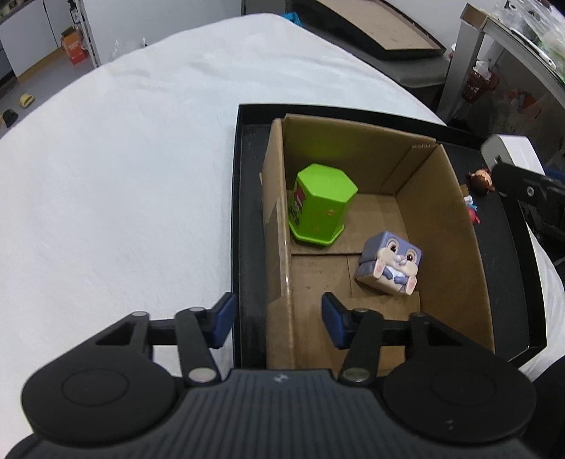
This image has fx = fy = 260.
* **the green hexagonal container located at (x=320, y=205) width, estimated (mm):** 48
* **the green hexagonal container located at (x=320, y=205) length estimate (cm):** 7
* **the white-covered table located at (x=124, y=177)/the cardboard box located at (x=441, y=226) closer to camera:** cardboard box
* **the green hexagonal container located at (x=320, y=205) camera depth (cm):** 21
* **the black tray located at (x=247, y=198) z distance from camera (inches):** 11
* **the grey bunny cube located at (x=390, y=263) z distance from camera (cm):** 21
